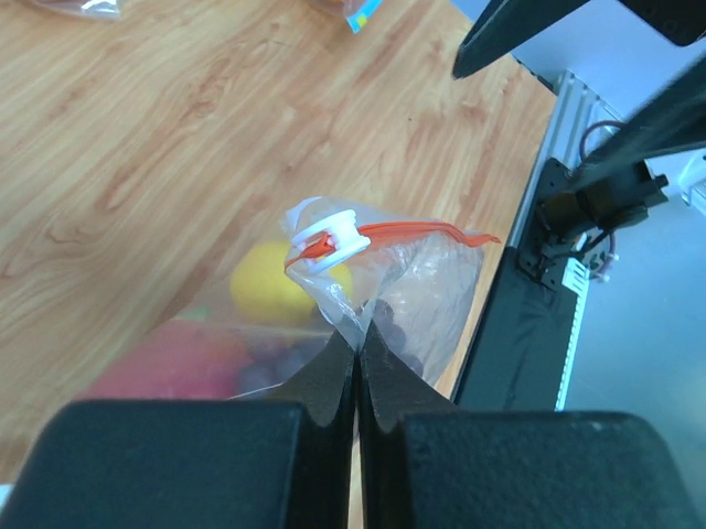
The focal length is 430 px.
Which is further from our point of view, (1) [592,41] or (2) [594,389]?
(1) [592,41]

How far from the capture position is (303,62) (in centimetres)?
48.3

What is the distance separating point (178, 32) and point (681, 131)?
452 mm

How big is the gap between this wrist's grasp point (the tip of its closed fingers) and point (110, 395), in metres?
0.248

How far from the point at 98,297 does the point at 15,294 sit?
52 mm

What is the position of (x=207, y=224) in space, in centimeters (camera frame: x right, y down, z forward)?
(-13.6, -3.9, 38.3)

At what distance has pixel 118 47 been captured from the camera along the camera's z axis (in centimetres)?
39.7

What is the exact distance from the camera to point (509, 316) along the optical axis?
49.2 centimetres

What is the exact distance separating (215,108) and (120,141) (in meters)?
0.095

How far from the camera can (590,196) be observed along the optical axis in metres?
0.475

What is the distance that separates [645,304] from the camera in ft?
1.980

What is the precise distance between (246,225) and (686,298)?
2.165 ft

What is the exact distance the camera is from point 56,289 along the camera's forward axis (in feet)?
1.050

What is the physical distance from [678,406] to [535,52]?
0.576m

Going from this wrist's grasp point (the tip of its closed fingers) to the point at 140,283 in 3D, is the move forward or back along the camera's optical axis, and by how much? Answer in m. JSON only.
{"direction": "forward", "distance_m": 0.196}

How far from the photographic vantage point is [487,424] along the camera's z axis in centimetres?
3.2

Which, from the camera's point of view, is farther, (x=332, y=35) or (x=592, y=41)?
(x=592, y=41)

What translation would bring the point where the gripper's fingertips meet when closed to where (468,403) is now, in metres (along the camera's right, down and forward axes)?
(0.110, 0.117, 0.285)

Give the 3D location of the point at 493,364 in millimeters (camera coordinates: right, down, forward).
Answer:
(143, 104, 462)

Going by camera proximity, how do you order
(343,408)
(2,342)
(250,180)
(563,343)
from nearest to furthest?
(343,408), (2,342), (250,180), (563,343)

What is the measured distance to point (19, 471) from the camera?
28.1cm

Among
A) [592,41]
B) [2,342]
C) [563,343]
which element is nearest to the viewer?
[2,342]

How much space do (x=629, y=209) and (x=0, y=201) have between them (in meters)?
0.573

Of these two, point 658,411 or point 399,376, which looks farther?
point 658,411

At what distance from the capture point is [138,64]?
40.0cm

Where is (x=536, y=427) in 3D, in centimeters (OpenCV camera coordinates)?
(1.3, 1.2, 3.2)

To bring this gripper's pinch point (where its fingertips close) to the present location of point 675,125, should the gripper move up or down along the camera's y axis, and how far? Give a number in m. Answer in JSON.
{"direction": "up", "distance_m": 0.061}
